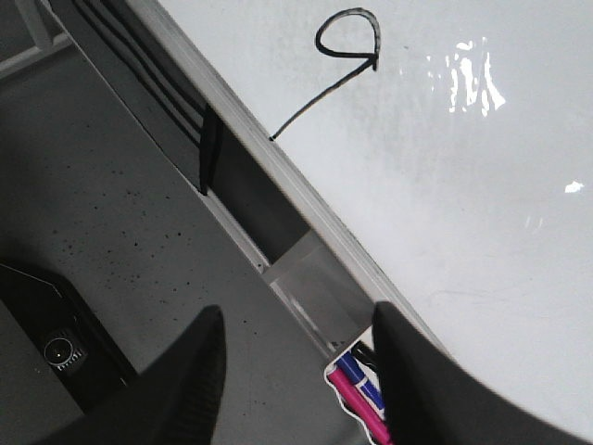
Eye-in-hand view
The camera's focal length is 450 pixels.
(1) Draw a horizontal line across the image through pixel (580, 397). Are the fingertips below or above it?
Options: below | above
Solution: above
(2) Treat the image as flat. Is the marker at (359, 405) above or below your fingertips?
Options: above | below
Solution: below
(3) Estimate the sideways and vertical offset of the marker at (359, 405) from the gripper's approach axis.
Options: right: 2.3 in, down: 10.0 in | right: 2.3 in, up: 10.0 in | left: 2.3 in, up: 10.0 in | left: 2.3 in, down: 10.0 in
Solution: right: 2.3 in, down: 10.0 in
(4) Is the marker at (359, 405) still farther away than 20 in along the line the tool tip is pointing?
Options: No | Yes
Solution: No
